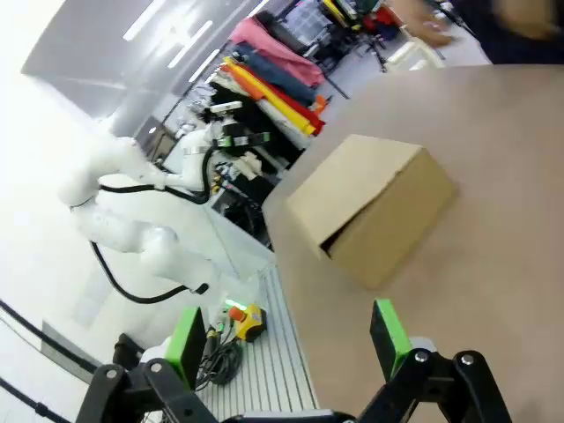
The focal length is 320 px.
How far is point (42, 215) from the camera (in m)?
1.719
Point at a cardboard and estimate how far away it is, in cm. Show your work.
Pixel: (373, 198)
Endpoints: (324, 251), (423, 148)
Apparent span = sqrt((423 - 324)^2 + (251 - 148)^2) = 143 px
Actual span: about 18.0 cm
Distance = focal length * actual span / apparent span = 320 * 18.0 / 143 = 40.3 cm
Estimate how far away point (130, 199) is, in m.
1.810
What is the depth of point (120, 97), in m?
3.658
